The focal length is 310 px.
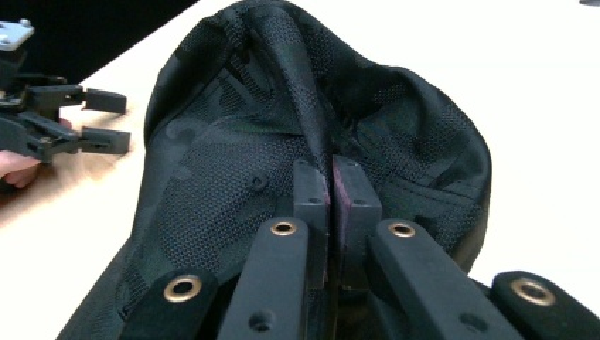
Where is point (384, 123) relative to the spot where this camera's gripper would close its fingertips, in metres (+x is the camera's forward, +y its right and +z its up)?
(0.015, 0.027, 0.023)

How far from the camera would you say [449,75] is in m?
0.254

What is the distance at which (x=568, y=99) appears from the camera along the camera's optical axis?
8.14 inches

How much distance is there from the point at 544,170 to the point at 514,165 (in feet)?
0.049

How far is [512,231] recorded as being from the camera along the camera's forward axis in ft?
0.542

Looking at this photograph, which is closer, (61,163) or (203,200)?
(203,200)

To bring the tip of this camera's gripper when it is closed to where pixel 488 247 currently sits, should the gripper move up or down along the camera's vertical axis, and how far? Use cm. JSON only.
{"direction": "down", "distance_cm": 3.8}

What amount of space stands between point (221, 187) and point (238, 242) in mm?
19

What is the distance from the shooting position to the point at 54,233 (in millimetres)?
268

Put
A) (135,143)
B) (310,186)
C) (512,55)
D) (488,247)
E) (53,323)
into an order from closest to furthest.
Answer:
(310,186) → (488,247) → (53,323) → (512,55) → (135,143)

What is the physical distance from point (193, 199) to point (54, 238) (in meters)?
0.248

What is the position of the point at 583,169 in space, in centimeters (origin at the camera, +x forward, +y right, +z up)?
(17.5, 16.6, 0.1)

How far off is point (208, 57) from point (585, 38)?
0.288m

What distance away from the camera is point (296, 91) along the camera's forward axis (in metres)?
0.104

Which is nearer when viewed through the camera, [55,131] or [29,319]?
[29,319]

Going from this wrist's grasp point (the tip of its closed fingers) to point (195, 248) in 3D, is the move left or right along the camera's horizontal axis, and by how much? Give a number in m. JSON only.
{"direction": "left", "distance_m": 0.039}

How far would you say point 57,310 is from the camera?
21.5 cm

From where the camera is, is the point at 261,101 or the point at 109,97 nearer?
the point at 261,101

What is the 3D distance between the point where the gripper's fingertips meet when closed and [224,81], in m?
0.064

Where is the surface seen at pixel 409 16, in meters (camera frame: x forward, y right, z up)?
(0.330, 0.123, 0.168)

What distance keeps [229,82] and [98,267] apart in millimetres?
192

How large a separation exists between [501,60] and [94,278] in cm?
36.2

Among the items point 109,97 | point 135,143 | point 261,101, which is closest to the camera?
point 261,101

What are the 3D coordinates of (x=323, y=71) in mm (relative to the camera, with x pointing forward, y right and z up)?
(124, 11, 40)

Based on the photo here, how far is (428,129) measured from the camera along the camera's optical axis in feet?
0.364

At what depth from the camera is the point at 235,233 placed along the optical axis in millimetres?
94

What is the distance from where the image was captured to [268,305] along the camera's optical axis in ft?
0.164
